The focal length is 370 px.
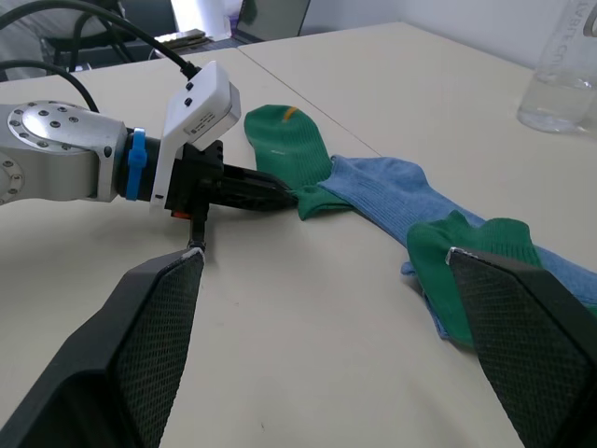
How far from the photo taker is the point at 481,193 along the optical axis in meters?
0.33

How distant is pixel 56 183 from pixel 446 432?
27.5 centimetres

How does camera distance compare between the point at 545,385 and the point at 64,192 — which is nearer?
the point at 545,385

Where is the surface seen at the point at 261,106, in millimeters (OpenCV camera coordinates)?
(-43, -138, 431)

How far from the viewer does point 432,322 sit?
23.4 cm

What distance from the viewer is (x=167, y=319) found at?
76mm

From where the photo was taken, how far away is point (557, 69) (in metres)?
0.39

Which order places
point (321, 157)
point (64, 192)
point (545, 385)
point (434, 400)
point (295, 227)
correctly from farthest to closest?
point (321, 157)
point (295, 227)
point (64, 192)
point (434, 400)
point (545, 385)

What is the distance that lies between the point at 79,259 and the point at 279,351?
17.0 cm

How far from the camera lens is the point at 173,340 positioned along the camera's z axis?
79mm

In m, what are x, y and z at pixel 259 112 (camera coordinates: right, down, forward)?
(-0.045, -0.130, 0.427)

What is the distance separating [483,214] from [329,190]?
13.5 centimetres

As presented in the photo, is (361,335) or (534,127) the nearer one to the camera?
(361,335)

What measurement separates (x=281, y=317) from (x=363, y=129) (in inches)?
10.59

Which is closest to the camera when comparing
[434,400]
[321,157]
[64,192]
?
[434,400]

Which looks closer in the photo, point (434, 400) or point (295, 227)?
point (434, 400)

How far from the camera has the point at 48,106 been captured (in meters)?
0.24

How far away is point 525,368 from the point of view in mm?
70

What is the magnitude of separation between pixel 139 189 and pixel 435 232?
0.21 metres

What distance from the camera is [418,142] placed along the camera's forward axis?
1.318ft

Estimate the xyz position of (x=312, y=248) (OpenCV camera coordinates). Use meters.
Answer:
(0.011, 0.020, 0.281)

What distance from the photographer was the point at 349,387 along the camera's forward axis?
20.1cm

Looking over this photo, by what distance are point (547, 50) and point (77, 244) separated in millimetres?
511
